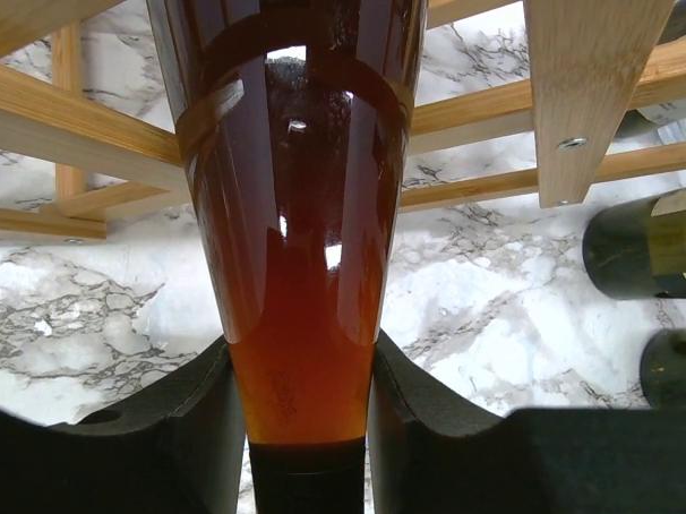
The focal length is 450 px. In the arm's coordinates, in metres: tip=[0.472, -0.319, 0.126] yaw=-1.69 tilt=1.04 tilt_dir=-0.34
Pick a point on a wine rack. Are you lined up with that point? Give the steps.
Wine rack: at (597, 70)
Spot straight below the gripper: (250, 333)
Error right in the image ~ 0.031 m
Error up in the image ~ 0.050 m
Image right, in the arm's axes = (cos(yaw), sin(yaw)) = (cos(-1.69), sin(-1.69)) = (-0.119, -0.993)
Image up, in the arm's axes = (-sin(yaw), cos(yaw)) = (0.993, -0.119)
Move = error right * image right + error up * image up = 0.031 * (-0.119, -0.993) + 0.050 * (0.993, -0.119) = (0.046, -0.037) m
Goal = tip + move = (0.472, -0.319) + (0.046, -0.037) = (0.518, -0.356) m
Length of the move = sqrt(0.046**2 + (-0.037)**2) = 0.059 m
Lined up (within 0.02 m)? 0.059 >= 0.02, so no
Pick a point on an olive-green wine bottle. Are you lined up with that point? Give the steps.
Olive-green wine bottle: at (665, 353)
Spot straight below the gripper: (250, 333)
Error right in the image ~ 0.311 m
Error up in the image ~ -0.018 m
Image right, in the arm's axes = (cos(yaw), sin(yaw)) = (cos(-1.69), sin(-1.69)) = (-0.119, -0.993)
Image up, in the arm's axes = (-sin(yaw), cos(yaw)) = (0.993, -0.119)
Move = error right * image right + error up * image up = 0.311 * (-0.119, -0.993) + (-0.018) * (0.993, -0.119) = (-0.055, -0.307) m
Goal = tip + move = (0.472, -0.319) + (-0.055, -0.307) = (0.417, -0.626) m
Length of the move = sqrt((-0.055)**2 + (-0.307)**2) = 0.312 m
Lined up (within 0.02 m)? 0.312 >= 0.02, so no
